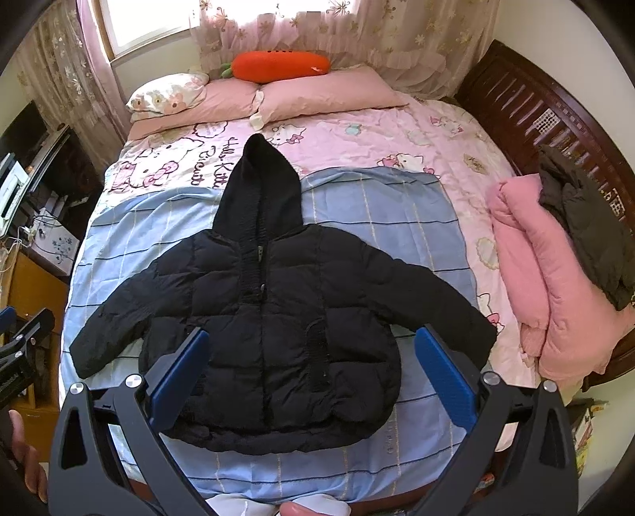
Calculate the distance from the orange carrot plush at column 280, row 66 to the black hooded puffer jacket at column 274, row 330. I need it in millimetres. Answer in a sentence. The actual distance between the orange carrot plush at column 280, row 66 and the black hooded puffer jacket at column 274, row 330 is close to 1139 mm.
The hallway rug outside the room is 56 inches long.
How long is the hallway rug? 56 inches
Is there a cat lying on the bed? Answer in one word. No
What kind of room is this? A bedroom
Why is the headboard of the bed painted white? The headboard isn't white; it is dark brown wood.
